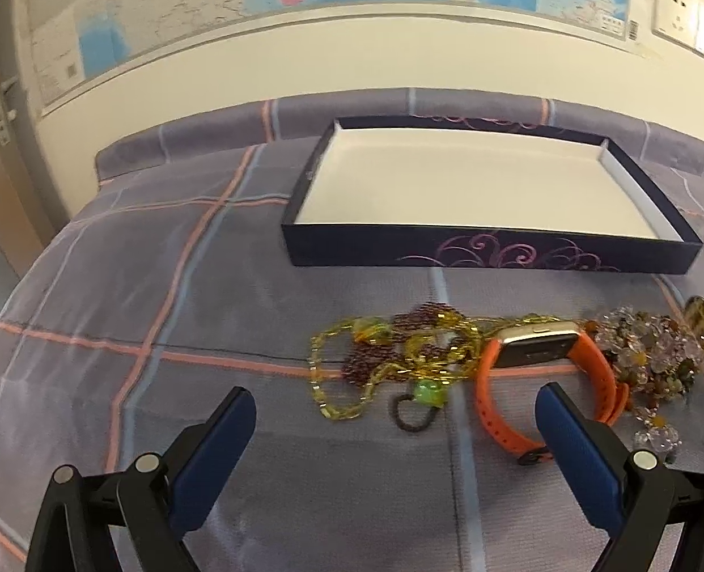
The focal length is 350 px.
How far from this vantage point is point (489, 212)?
23.6 cm

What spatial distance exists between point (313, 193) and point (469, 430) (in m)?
0.199

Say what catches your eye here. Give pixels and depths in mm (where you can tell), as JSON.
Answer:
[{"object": "yellow bead chain", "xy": [335, 373]}, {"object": "dark box", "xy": [482, 256], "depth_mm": 193}, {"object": "purple checked bed cover", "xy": [108, 333], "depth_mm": 191}, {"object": "orange watch", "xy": [539, 367], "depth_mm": 148}, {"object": "dark red beads", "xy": [369, 361], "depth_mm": 160}]

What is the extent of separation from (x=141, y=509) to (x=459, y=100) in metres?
0.429

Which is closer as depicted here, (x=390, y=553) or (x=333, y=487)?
(x=390, y=553)

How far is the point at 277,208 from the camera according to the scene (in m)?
0.267

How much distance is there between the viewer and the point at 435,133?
0.314m

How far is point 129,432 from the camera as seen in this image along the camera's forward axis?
0.465ft

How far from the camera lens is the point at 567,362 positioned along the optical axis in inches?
5.76

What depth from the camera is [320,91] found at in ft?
1.227

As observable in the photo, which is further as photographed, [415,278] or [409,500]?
[415,278]

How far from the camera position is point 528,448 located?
114mm

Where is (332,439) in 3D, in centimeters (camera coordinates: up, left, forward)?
(-6.4, 1.0, 13.8)

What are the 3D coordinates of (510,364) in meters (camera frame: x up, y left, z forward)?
(-0.037, -0.073, 0.147)

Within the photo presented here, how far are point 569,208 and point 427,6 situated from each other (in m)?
0.273

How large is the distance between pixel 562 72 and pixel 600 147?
0.390 feet

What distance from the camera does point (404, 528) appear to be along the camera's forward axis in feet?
0.353

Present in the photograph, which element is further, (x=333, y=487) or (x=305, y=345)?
(x=305, y=345)
